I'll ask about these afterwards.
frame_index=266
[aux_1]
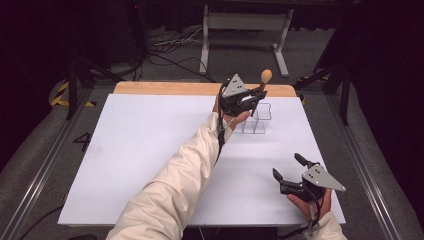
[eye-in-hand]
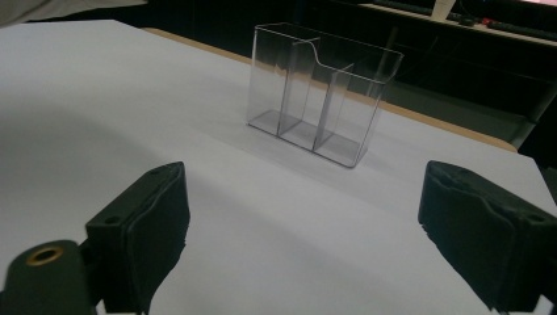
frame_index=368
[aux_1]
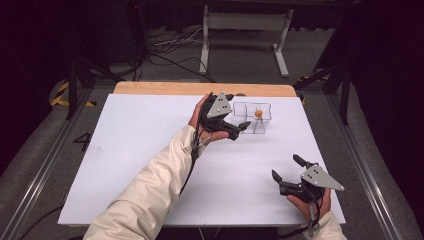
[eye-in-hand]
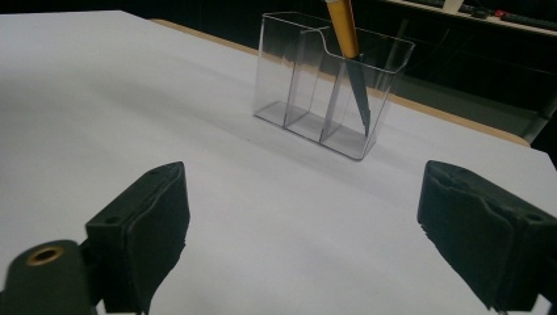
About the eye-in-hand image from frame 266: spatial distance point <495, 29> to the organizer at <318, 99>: 136 centimeters.
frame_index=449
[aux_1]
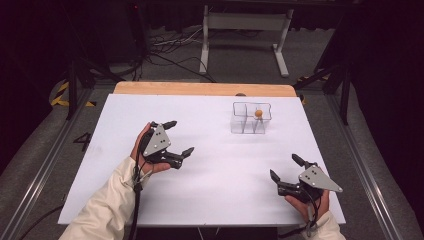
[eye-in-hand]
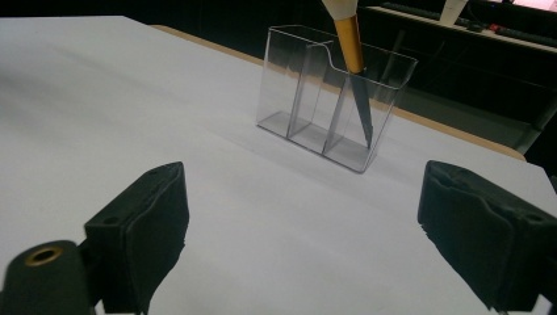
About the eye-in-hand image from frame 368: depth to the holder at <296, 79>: 26 centimeters.
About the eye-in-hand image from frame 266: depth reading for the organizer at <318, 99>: 26 centimeters.
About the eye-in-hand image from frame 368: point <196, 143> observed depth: 25 centimeters.
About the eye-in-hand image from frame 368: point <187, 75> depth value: 38 centimeters.
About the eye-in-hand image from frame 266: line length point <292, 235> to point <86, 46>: 46 centimeters.
